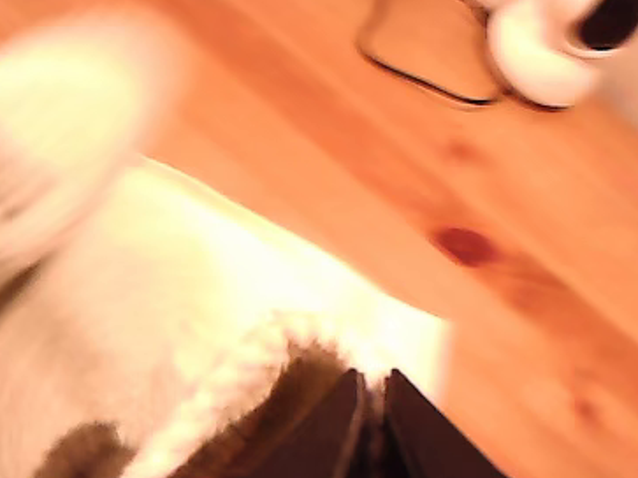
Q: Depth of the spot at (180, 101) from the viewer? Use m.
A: 0.429 metres.
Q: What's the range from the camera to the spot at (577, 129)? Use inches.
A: 22.1 inches.
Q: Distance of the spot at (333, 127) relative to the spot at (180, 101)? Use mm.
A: 89 millimetres.
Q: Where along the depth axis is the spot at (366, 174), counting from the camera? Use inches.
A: 17.9 inches.
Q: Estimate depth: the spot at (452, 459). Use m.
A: 0.098 metres.
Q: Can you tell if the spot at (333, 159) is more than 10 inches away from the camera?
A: Yes.
